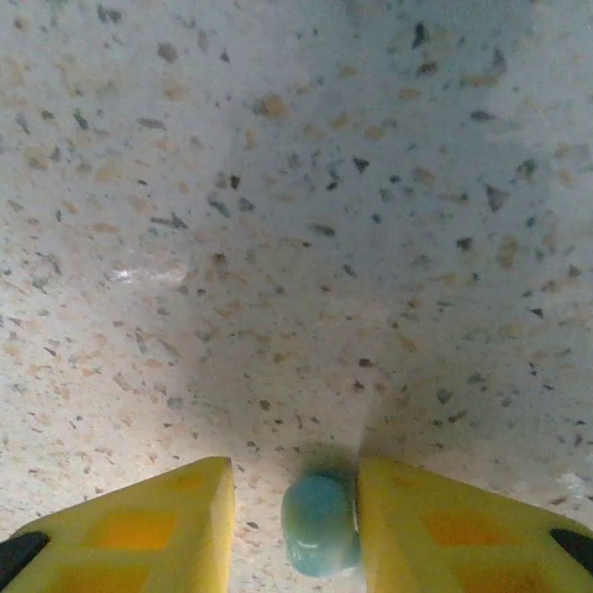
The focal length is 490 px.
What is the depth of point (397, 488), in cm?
7.5
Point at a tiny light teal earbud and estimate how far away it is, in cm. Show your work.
Location: (323, 538)
Edges: (283, 529), (353, 521)
Apparent size = √((353 − 283)² + (529 − 521)²) = 70 px
Real size ≈ 1.4 cm
Distance from the camera = focal length × real size ÷ apparent size = 490 × 1.4 ÷ 70 = 9.8 cm
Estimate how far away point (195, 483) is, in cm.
7.8
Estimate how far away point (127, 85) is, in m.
0.061
